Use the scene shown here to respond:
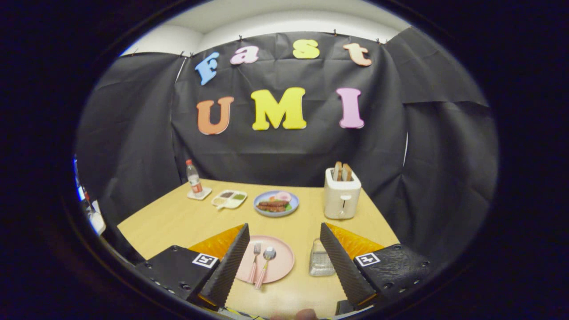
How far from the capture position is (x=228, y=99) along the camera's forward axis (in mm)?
847

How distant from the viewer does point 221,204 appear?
57.2cm

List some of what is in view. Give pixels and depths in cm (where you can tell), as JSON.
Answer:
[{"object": "wire cutlery holder", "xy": [321, 260]}, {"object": "small divided tray", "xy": [230, 199], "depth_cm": 62.4}, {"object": "toaster", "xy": [342, 196], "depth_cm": 46.0}, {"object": "pink plate", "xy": [282, 266], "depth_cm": 27.6}, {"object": "bottle", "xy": [194, 177], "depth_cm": 61.2}, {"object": "fork", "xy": [255, 262], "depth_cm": 28.7}]

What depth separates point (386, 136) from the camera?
2.506ft

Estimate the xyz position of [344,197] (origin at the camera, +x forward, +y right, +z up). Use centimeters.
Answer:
(45.3, 19.3, -13.8)

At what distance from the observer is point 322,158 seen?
87.1cm

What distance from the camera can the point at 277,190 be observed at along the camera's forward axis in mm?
704

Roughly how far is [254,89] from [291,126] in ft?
1.295

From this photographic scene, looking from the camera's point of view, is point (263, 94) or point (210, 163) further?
point (210, 163)

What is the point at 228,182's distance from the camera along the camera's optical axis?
34.41 inches

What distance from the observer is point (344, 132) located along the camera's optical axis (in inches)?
32.24

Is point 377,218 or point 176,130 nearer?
point 377,218

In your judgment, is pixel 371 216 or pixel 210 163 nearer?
pixel 371 216

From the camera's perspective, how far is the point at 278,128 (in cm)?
86.9

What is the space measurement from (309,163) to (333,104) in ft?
1.489

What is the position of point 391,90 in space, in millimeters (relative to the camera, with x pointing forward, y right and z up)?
(668, 721, 584)

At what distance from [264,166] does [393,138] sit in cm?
89.7

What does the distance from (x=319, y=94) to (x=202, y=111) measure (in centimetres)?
84.3
